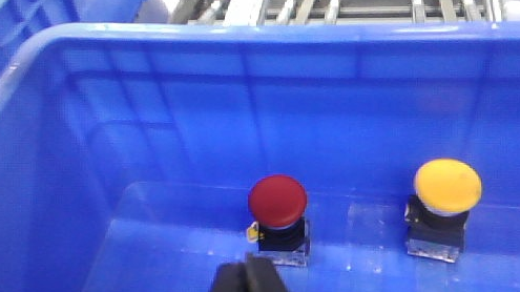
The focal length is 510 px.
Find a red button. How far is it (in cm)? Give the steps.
Position in the image: (277, 199)
Endpoints: (249, 201), (306, 201)
Apparent span = 306 - 249 = 57 px
Real span ≈ 3.6 cm
Distance from the camera = focal length × real span / apparent span = 510 × 3.6 / 57 = 32.2 cm
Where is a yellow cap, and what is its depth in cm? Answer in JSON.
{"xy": [448, 186], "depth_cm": 30.6}
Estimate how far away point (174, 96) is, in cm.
34.8
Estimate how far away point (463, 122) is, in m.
0.316
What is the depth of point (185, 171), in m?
0.416
